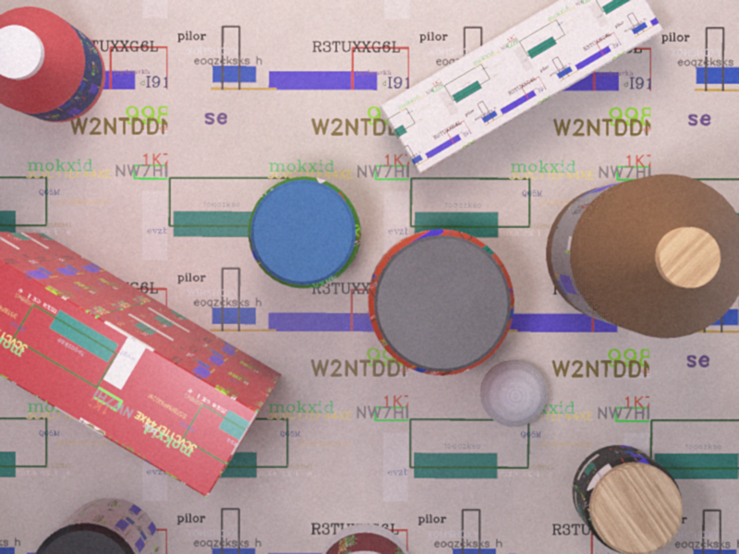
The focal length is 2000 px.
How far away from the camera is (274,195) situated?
3.820 feet

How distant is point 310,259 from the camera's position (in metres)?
1.17

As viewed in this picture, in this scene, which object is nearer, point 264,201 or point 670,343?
point 264,201

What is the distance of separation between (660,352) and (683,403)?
0.04 metres

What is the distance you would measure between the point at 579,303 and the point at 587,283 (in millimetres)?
119

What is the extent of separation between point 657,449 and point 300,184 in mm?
315

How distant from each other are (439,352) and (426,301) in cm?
3.1

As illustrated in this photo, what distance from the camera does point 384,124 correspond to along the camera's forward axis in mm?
1300

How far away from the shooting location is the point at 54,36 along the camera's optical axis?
3.851ft

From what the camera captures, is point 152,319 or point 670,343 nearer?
point 152,319

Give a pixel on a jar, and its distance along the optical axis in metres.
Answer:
(441,302), 1.186 metres

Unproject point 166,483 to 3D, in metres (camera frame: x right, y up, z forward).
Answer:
(-0.132, -0.134, 1.305)

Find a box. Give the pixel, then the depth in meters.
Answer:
(125,361), 1.020 meters

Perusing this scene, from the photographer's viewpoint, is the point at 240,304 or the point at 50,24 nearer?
the point at 50,24

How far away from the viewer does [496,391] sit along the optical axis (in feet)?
4.15

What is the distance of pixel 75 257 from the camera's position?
4.159 ft

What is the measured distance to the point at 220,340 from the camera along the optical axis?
4.222 feet

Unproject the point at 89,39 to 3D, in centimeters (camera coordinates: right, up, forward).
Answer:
(-17.9, 15.2, 128.0)

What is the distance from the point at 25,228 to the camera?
1.30 metres
